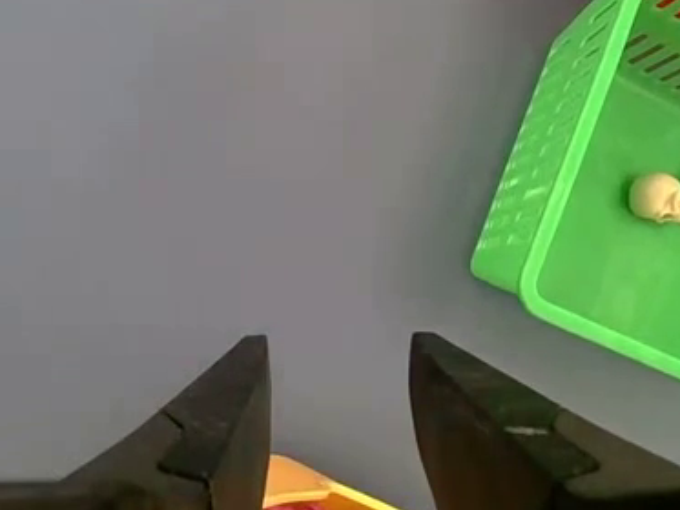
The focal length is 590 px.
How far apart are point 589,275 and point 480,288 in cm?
4.2

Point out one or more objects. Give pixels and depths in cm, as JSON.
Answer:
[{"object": "yellow tray", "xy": [321, 490], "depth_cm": 14.9}, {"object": "green basket", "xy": [558, 183], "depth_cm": 15.6}]

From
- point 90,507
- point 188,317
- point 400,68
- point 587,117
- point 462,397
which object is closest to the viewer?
point 90,507

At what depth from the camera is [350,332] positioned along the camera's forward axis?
19.7 cm

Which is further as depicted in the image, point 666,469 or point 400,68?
point 400,68

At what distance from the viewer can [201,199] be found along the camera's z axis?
18.3 centimetres

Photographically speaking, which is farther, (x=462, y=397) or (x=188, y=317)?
(x=188, y=317)

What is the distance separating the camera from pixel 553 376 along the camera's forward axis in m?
0.219

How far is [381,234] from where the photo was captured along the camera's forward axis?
0.657ft

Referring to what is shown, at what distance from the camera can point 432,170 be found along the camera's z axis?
0.675 ft

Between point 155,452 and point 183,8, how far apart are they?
0.157 m

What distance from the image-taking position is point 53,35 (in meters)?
0.171

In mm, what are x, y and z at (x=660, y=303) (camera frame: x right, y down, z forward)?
(117, 18, 230)

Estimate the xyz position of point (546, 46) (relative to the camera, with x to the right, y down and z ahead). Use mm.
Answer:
(71, -73, 218)

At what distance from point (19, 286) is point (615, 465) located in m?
0.162

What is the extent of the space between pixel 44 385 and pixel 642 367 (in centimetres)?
20.9

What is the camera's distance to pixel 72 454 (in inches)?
6.75

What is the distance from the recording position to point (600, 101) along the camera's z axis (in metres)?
0.159
